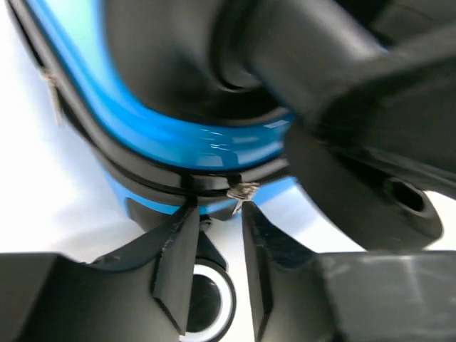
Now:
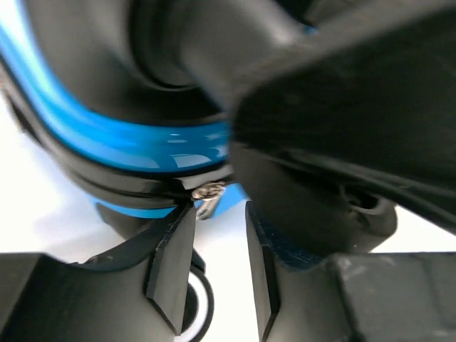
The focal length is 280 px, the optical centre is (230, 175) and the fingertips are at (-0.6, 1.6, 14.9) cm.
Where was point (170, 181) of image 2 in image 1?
[205, 177]
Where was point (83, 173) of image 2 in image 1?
[122, 164]
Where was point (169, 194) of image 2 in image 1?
[202, 192]
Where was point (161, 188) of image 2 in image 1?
[194, 185]
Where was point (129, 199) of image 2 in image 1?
[160, 194]
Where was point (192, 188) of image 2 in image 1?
[226, 187]
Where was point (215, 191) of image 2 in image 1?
[249, 191]
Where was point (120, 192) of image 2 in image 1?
[153, 186]
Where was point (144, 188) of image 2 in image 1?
[178, 184]
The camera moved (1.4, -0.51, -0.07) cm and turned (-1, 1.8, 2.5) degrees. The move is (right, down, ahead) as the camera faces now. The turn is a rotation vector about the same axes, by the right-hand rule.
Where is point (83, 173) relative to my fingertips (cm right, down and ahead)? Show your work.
In image 1: (122, 164)
Lens distortion: small
With the camera's turn undone = (122, 164) rotated by (1, -1.8, -2.5) degrees = (111, 164)
Shift in x = 111 - 83 = 28 px
Pixels from centre = 111 - 230 = -119 px
Depth = (focal length * move right - pixels from centre * move ahead) / shift = (280 * 1.4 - (-119) * (-0.07)) / 28 = (392 - 8.33) / 28 = 383.67 / 28 = 13.7 cm
Right of the camera = (x - centre x) * depth / focal length = (83 - 230) * 13.7 / 280 = -7.2 cm
Down from the camera = (y - centre y) * depth / focal length = (173 - 175) * 13.7 / 280 = -0.1 cm
Offset = (right, down, depth) - fingertips = (-7.2, -0.1, 13.7) - (-0.6, 1.6, 14.9) = (-6.6, -1.7, -1.2) cm
Between the fingers? no
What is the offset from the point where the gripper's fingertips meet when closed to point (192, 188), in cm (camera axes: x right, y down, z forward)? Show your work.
In image 1: (226, 187)
Lens distortion: small
With the camera's turn undone = (226, 187) rotated by (1, -1.8, -2.5) degrees = (218, 182)
Shift in x = 218 - 192 = 26 px
Pixels from centre = 218 - 230 = -12 px
Depth = (focal length * move right - pixels from centre * move ahead) / shift = (280 * 1.4 - (-12) * (-0.07)) / 26 = (392 - 0.84) / 26 = 391.16 / 26 = 15.0 cm
Right of the camera = (x - centre x) * depth / focal length = (192 - 230) * 15.0 / 280 = -2.0 cm
Down from the camera = (y - centre y) * depth / focal length = (188 - 175) * 15.0 / 280 = 0.7 cm
Offset = (right, down, depth) - fingertips = (-2.0, 0.7, 15.0) - (-0.6, 1.6, 14.9) = (-1.4, -0.9, 0.1) cm
Between the fingers? maybe
